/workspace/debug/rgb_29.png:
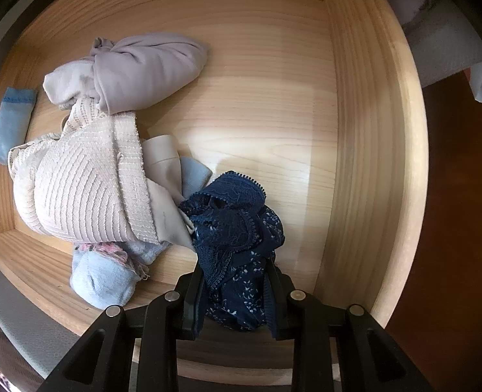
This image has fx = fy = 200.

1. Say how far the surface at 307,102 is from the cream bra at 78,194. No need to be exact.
16 cm
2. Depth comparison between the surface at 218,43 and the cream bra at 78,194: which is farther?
the surface at 218,43
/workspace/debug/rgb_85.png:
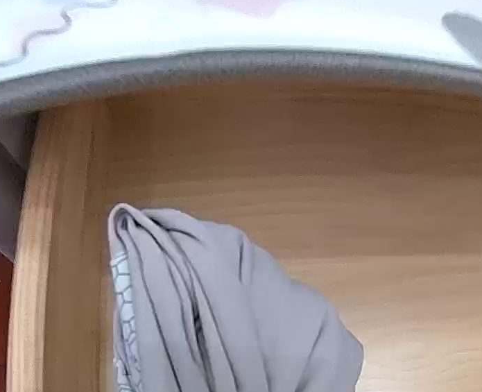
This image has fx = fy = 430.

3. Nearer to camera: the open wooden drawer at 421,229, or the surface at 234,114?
the open wooden drawer at 421,229
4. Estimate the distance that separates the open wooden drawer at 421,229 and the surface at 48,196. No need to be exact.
20 cm
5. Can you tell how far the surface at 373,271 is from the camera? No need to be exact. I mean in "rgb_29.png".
7 cm
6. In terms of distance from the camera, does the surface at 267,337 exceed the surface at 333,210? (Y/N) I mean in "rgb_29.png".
N
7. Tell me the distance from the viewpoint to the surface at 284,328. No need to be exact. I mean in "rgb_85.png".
10 cm
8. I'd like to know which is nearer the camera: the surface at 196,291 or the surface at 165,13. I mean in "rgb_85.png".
the surface at 196,291
